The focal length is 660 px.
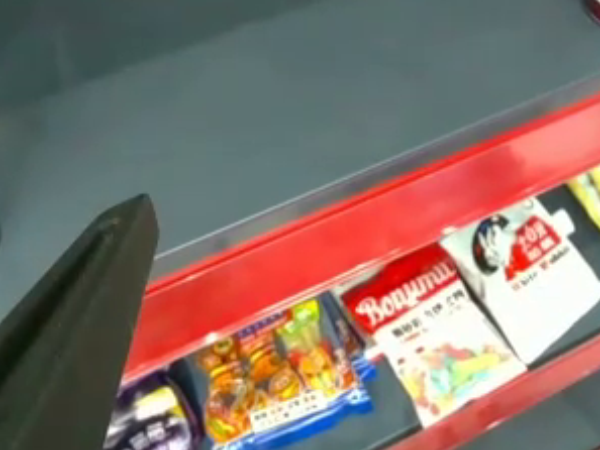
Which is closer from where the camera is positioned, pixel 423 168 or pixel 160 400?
pixel 423 168

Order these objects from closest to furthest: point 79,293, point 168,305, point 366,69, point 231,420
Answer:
point 79,293 < point 168,305 < point 366,69 < point 231,420

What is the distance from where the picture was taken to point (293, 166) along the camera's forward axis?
33.0cm

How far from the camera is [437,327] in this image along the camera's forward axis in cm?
68.0

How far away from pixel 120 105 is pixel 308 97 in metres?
0.103

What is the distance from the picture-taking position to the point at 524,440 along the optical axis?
101.1 centimetres

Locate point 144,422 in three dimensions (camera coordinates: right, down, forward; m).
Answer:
(-0.153, 0.199, 0.679)

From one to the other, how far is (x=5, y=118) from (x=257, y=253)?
0.575ft

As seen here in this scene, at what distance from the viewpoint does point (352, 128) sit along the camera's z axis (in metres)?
0.341

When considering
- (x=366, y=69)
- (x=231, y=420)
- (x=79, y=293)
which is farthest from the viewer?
(x=231, y=420)

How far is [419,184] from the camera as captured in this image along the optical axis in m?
0.321

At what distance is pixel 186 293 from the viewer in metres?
0.305

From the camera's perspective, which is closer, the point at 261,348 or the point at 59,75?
the point at 59,75

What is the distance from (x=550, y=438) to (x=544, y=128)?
2.722ft

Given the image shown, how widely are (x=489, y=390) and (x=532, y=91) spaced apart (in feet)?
1.362

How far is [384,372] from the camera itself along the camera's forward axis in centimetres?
68.4

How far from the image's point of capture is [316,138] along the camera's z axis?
1.115 feet

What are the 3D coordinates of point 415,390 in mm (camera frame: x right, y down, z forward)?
(118, 169, 666)

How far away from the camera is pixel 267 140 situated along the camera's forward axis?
34.4 cm

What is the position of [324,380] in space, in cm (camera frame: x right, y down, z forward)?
(2.6, 15.7, 66.4)

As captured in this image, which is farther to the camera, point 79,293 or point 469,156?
point 469,156

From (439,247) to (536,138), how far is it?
39.2 cm

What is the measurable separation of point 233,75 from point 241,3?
6.7 centimetres
